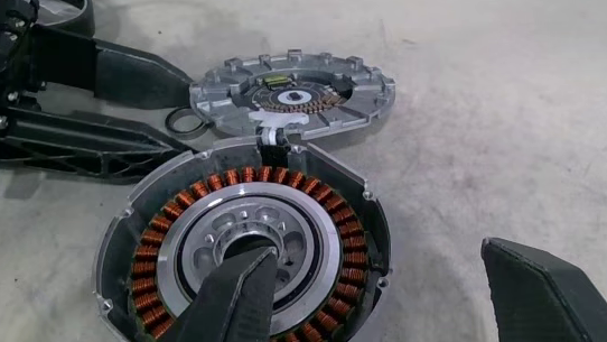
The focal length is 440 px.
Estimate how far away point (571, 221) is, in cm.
17.8
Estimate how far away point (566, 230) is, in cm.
17.6
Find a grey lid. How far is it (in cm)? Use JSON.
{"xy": [317, 95], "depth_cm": 20.6}
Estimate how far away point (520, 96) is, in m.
0.223
